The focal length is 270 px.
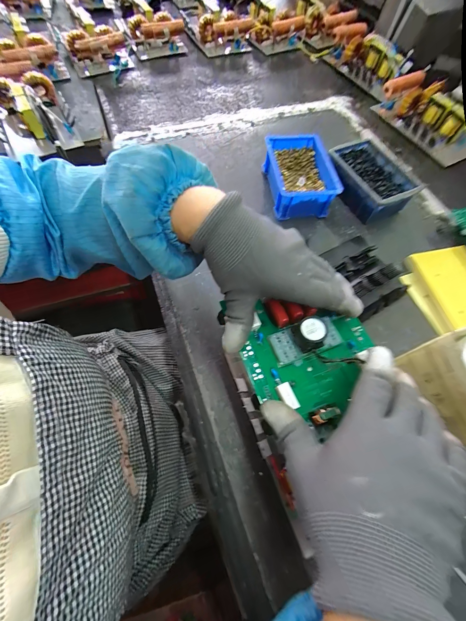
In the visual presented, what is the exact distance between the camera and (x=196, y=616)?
2.686 feet

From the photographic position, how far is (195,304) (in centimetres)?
38.1

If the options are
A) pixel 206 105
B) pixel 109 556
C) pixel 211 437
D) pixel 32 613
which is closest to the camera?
pixel 32 613

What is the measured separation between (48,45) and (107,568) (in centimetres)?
90.8

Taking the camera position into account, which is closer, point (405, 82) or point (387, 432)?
point (387, 432)

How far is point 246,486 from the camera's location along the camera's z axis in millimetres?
291

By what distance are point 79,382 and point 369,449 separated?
215mm

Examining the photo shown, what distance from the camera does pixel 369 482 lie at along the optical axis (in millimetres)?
155

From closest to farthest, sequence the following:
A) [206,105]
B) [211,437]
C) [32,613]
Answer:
[32,613] < [211,437] < [206,105]

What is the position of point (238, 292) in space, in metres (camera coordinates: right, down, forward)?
(0.005, -0.015, 0.233)

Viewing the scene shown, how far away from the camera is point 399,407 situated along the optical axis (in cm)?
19.1

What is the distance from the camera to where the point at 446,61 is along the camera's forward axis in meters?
0.789

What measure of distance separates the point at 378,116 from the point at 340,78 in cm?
17.9

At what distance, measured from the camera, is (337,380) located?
0.249 m

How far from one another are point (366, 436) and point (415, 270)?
0.364 metres

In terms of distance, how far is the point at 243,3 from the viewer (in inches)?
33.74

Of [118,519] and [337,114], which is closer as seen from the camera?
[118,519]

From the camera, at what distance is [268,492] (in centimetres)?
28.9

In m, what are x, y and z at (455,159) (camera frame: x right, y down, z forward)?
(0.478, -0.324, 0.585)

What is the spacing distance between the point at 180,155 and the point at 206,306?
199 millimetres

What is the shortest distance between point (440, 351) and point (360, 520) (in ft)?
0.679

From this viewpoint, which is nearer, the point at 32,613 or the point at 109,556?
the point at 32,613

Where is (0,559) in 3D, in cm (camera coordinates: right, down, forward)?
(-13.0, 13.9, 15.2)
